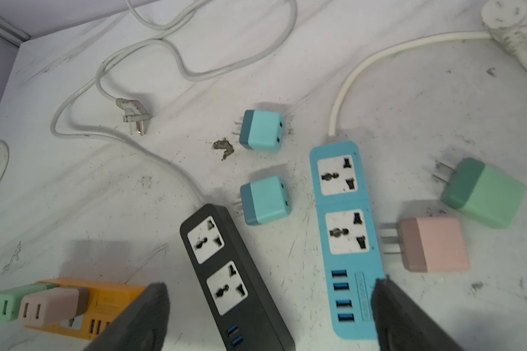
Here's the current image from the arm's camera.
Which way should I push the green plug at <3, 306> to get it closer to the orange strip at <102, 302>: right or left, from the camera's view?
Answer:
right
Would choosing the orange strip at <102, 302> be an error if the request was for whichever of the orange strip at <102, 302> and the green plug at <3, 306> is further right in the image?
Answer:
no
